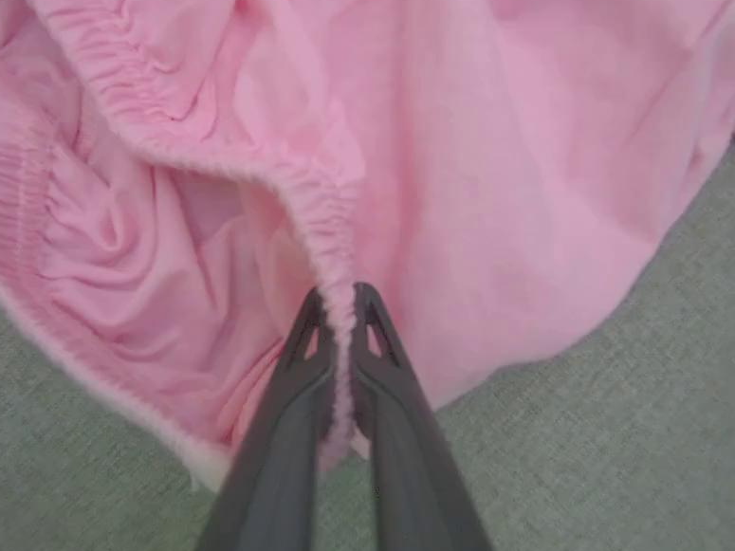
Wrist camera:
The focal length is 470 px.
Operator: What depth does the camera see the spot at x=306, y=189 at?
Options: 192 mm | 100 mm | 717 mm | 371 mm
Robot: 100 mm
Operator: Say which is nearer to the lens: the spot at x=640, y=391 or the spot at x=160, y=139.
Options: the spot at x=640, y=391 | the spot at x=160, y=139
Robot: the spot at x=160, y=139
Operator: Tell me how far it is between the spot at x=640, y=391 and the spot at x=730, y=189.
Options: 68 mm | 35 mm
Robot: 68 mm
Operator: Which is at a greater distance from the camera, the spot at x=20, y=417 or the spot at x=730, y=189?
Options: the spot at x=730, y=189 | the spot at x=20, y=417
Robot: the spot at x=730, y=189
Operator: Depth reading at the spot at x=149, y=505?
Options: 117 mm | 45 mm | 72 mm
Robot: 117 mm
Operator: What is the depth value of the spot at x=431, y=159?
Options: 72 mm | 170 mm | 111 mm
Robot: 111 mm
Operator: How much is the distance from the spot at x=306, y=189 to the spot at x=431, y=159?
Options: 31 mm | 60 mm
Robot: 31 mm
